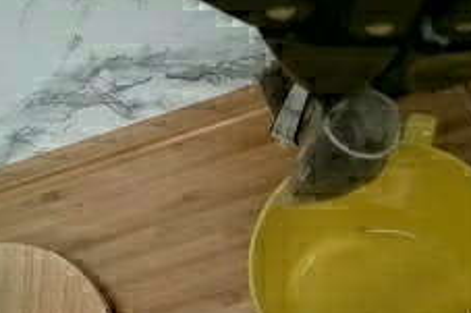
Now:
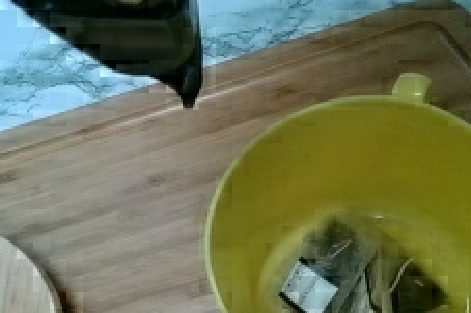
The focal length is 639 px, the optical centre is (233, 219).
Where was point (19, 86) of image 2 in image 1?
[55, 106]
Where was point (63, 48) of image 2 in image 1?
[94, 70]
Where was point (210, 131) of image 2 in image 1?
[235, 153]
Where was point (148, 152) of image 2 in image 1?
[180, 172]
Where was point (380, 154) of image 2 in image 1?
[393, 185]
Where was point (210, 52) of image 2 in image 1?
[231, 75]
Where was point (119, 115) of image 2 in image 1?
[151, 137]
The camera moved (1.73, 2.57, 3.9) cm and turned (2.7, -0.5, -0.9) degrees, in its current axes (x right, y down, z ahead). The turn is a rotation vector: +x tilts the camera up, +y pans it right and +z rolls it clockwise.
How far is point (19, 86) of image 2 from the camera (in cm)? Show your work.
Same point in image 1: (55, 106)
Lens distortion: small
Without the rotation = (55, 106) rotated by (-2.7, 0.5, 0.9) degrees = (64, 134)
Shift in y = 134 − 86 = 48 px
Pixels from centre = 134 − 219 = -85 px
Depth = (focal length × move down − pixels from centre × move ahead) / shift = (639 × 2.57 − (-85) × 3.9) / 48 = (1642.23 − (-331.5)) / 48 = 1973.73 / 48 = 41.1 cm
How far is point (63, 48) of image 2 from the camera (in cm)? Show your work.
Same point in image 1: (94, 70)
Lens distortion: small
Without the rotation = (94, 70) rotated by (-2.7, 0.5, 0.9) degrees = (103, 100)
Shift in y = 100 − 48 = 52 px
Pixels from centre = 100 − 219 = -119 px
Depth = (focal length × move down − pixels from centre × move ahead) / shift = (639 × 2.57 − (-119) × 3.9) / 52 = (1642.23 − (-464.1)) / 52 = 2106.33 / 52 = 40.5 cm
